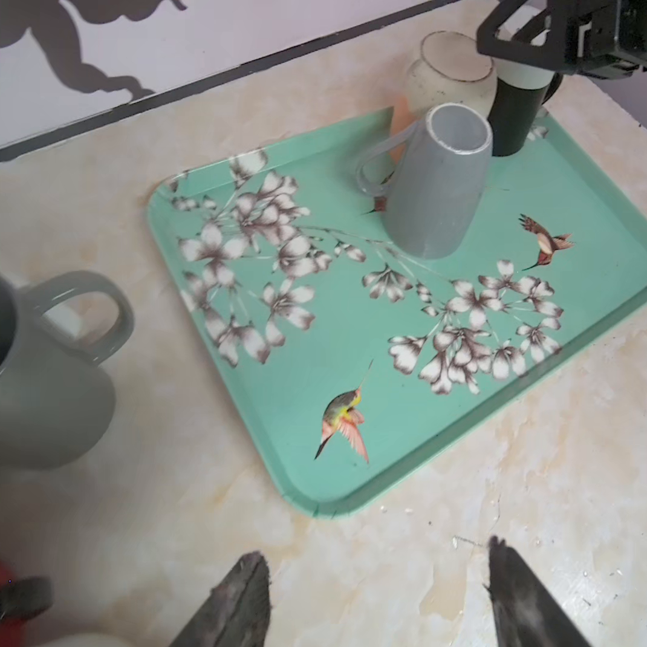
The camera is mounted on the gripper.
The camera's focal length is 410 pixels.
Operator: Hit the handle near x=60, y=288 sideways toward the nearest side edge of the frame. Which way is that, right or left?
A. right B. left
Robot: B. left
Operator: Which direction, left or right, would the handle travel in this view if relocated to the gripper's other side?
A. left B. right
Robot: B. right
